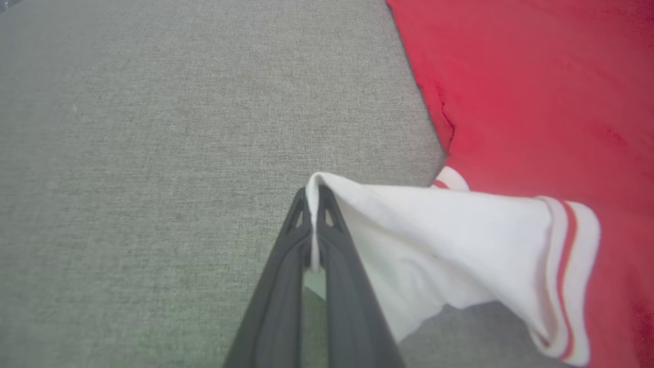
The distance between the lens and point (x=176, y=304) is 10.3 centimetres.
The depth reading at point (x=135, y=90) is 15.8 centimetres.
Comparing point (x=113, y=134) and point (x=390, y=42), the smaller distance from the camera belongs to point (x=113, y=134).
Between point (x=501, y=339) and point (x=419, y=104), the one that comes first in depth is point (x=501, y=339).
